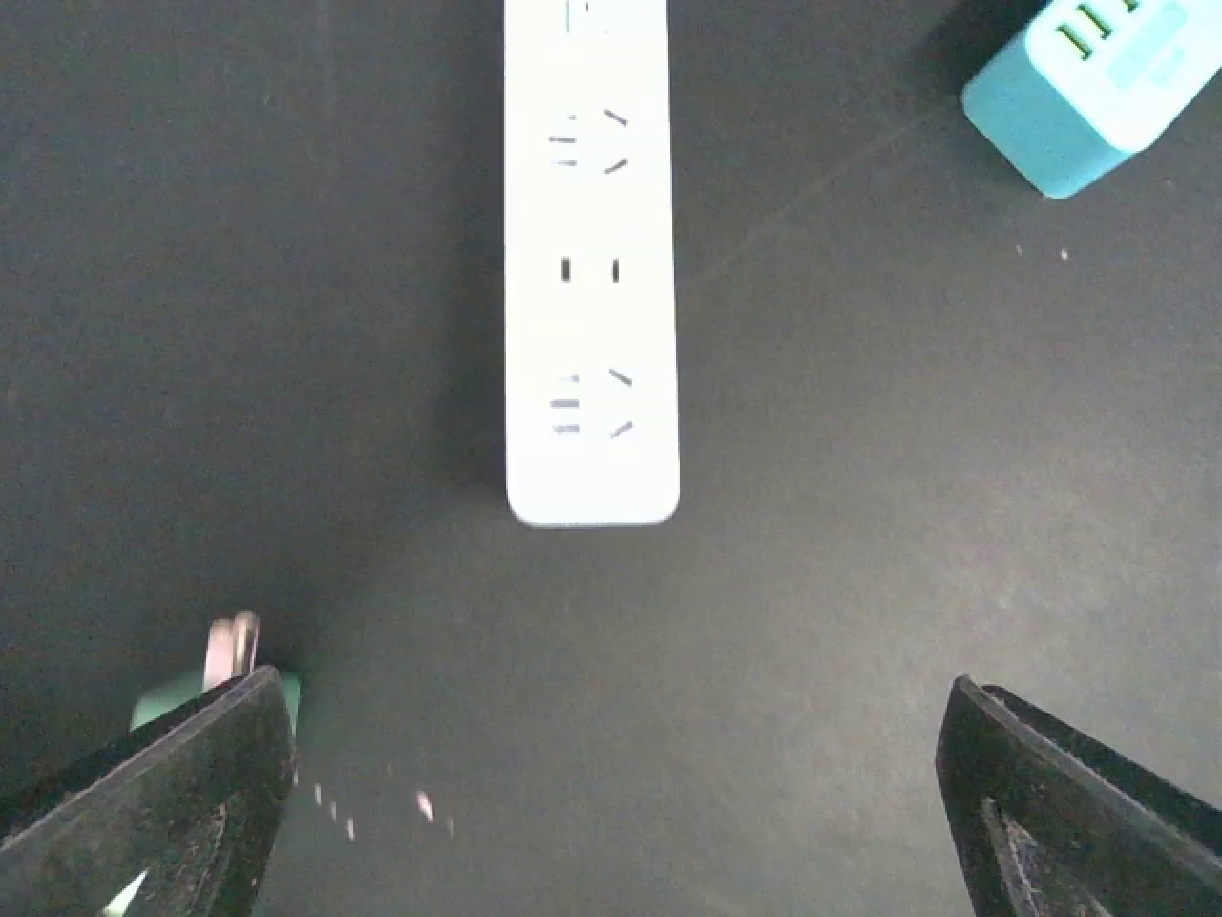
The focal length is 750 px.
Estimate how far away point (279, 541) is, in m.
0.206
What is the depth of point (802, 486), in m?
0.224
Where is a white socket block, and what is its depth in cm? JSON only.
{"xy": [592, 381], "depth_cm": 19.2}
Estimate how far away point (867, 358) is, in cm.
22.9
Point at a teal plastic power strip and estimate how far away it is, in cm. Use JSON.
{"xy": [1083, 90], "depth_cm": 21.1}
